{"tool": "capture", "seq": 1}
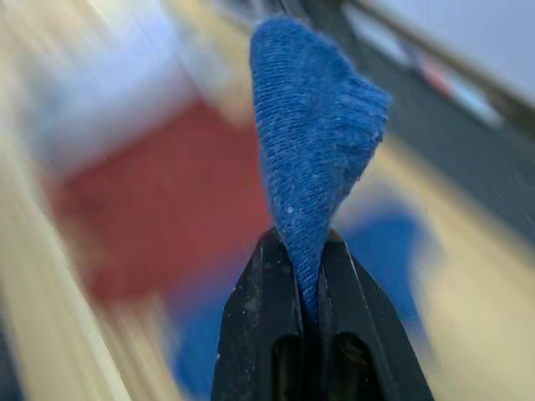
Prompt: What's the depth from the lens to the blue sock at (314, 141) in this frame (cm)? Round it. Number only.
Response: 8

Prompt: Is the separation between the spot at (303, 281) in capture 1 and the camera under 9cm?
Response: yes

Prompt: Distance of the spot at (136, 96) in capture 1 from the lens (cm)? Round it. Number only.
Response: 31

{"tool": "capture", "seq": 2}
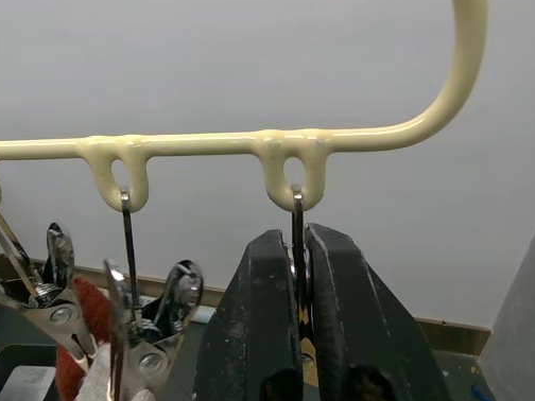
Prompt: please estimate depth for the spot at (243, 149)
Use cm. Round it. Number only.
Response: 11

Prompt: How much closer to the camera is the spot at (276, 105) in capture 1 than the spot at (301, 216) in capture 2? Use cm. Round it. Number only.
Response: 3

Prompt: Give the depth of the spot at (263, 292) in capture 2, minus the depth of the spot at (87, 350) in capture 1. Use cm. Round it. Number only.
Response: -16

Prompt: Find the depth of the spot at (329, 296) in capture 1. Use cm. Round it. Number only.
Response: 6

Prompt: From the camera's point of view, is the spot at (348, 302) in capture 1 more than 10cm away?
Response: no

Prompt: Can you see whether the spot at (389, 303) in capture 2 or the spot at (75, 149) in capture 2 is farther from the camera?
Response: spot at (75, 149) in capture 2

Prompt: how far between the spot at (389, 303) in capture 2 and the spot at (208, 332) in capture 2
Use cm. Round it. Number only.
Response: 3

